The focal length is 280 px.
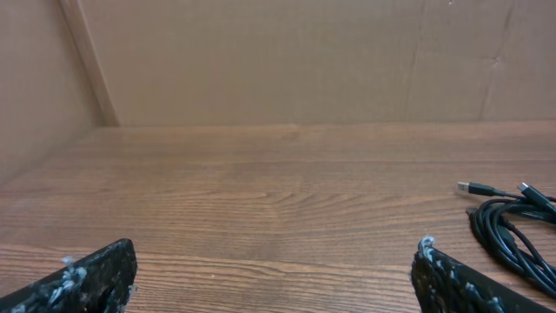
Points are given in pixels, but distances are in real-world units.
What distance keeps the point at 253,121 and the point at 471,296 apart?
590 mm

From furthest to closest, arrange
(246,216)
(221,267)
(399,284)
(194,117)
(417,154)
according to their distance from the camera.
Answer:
(194,117) → (417,154) → (246,216) → (221,267) → (399,284)

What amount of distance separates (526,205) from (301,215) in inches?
10.22

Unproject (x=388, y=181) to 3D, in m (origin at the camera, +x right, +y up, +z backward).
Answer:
(0.161, -0.036, -0.413)

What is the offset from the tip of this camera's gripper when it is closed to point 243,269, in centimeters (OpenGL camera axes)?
(-3.6, -8.5, -20.3)

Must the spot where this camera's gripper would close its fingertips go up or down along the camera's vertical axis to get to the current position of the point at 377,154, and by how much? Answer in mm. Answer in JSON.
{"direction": "up", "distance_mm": 38}

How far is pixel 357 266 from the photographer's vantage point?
11.39 inches

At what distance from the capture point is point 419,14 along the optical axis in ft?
1.631

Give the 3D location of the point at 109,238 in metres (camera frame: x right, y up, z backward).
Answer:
(-0.214, -0.103, -0.354)

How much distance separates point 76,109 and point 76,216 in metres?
0.365

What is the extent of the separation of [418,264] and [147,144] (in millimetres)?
597

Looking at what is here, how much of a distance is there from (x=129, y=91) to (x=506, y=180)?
0.733m

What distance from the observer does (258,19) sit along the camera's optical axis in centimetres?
53.6

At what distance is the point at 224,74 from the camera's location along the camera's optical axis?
59.7 centimetres

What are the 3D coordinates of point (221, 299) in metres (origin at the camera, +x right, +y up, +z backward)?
(-0.055, -0.137, -0.269)

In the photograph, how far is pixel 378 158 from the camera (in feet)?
1.545

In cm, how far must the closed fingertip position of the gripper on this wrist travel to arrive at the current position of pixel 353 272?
21.9

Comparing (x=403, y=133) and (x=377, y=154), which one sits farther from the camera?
(x=403, y=133)

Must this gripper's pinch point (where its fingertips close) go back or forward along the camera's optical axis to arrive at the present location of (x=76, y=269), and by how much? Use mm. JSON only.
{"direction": "back", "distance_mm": 26}

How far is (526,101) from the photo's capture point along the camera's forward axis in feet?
1.780

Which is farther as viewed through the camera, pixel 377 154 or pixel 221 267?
pixel 377 154

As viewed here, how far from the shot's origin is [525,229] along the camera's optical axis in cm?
31.4

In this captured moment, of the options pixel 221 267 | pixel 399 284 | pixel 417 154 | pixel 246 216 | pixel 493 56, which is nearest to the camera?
pixel 399 284

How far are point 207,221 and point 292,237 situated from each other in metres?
0.116

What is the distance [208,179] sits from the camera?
455 mm

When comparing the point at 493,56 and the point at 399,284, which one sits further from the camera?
the point at 493,56

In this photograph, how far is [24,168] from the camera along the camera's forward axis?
53.8cm
